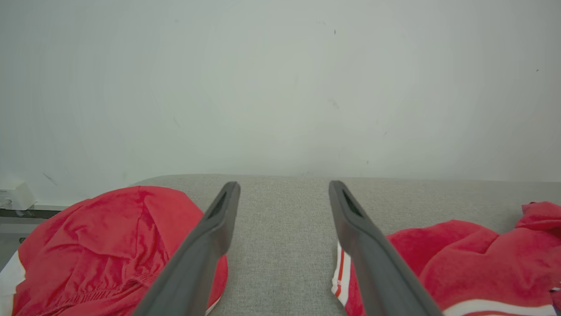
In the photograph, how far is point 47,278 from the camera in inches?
8.68

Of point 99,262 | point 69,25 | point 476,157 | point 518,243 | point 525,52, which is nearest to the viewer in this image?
point 518,243

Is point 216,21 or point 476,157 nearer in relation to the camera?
point 216,21

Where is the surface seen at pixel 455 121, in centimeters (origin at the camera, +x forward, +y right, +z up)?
(62.5, 48.7, 10.1)

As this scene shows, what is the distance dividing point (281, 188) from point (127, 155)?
0.531m

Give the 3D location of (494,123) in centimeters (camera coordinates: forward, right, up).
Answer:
(62.8, 61.0, 9.9)

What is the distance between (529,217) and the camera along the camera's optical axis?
9.81 inches

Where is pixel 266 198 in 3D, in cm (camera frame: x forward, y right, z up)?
(34.4, -2.2, -6.2)

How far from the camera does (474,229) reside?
234 mm

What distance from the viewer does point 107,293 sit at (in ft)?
0.650

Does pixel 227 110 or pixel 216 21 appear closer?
pixel 216 21

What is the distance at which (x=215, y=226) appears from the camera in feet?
0.259

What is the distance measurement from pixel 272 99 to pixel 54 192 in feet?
2.544

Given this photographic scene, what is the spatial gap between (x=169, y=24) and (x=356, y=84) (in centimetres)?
46.6

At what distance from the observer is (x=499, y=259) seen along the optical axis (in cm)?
18.0

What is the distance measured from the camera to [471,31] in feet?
1.707

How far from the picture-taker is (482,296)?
6.52 inches

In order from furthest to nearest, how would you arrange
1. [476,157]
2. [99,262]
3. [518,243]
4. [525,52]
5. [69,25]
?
[476,157] > [525,52] > [69,25] > [99,262] > [518,243]

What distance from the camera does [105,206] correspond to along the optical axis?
288mm

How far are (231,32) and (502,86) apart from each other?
0.713 m

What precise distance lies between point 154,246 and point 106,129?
1.748ft

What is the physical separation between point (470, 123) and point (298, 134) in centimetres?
48.8

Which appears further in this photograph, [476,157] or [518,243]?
[476,157]
